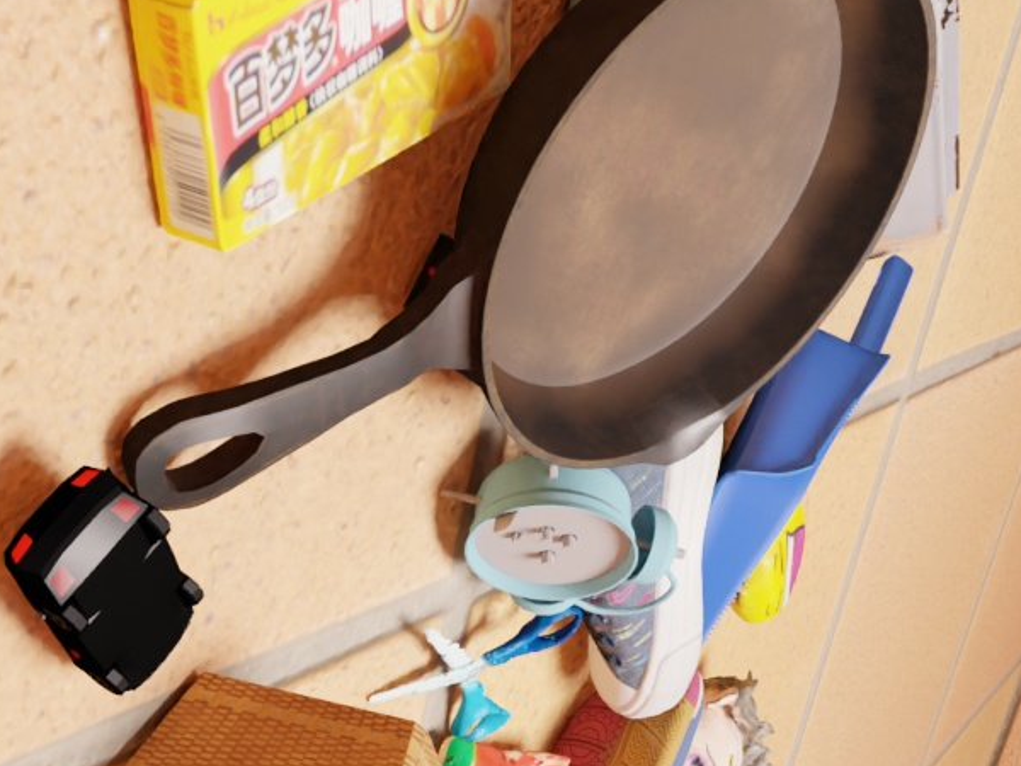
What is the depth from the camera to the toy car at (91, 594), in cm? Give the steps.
Edges: (37, 507), (176, 646)
Real size across the view ≈ 5.9 cm
Size in pixels = √((176 − 37)² + (646 − 507)²) = 197 px
Focal length ≈ 1560 px
Depth = focal length × real size ÷ size in pixels = 1560 × 5.9 ÷ 197 = 46.7 cm
